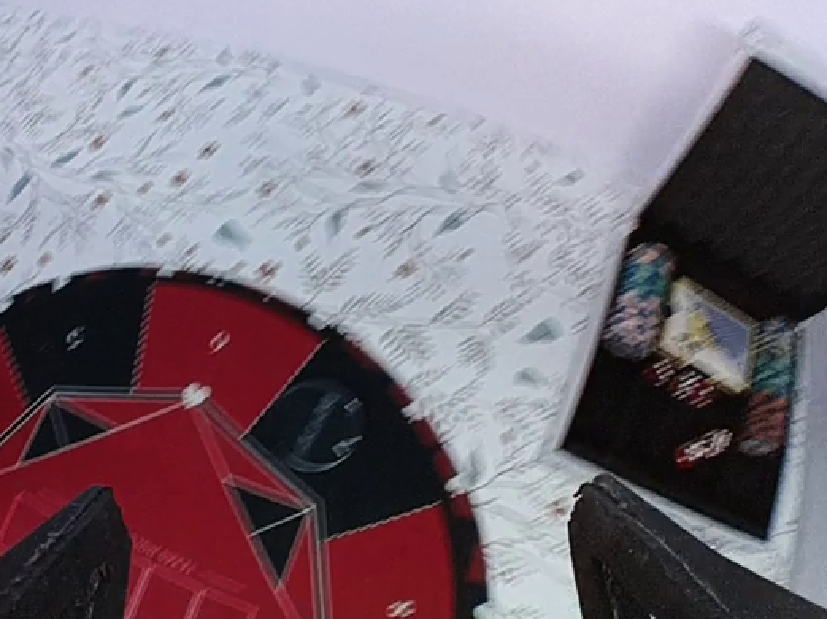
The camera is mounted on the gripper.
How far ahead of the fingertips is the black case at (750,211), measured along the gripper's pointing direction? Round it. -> around 0.24 m
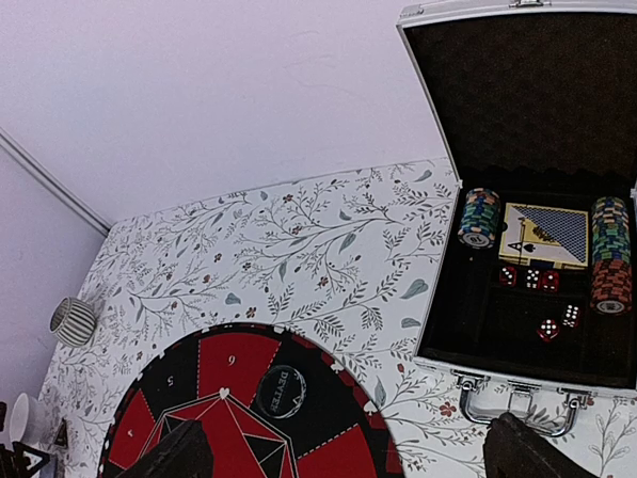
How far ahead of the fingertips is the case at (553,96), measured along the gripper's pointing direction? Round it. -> around 0.22 m
